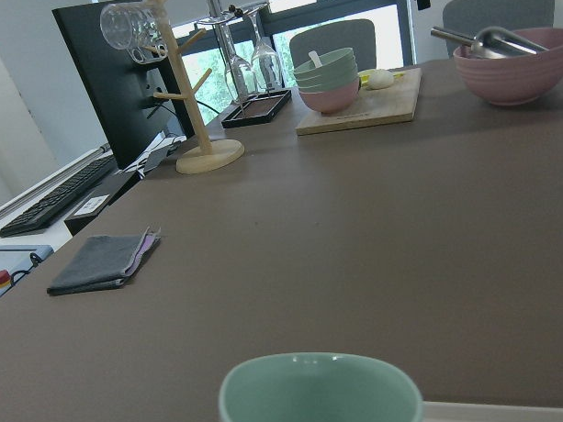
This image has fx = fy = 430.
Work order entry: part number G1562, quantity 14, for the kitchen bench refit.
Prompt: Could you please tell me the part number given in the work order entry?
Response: Part number G1562.

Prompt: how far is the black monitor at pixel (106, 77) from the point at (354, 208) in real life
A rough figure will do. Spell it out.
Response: fifty-six centimetres

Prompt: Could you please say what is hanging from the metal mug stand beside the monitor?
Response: A clear glass mug, but the stand looks wooden.

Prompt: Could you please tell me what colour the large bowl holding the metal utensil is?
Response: The large bowl is pink.

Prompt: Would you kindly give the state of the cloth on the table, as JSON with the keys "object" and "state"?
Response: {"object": "cloth", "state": "folded"}

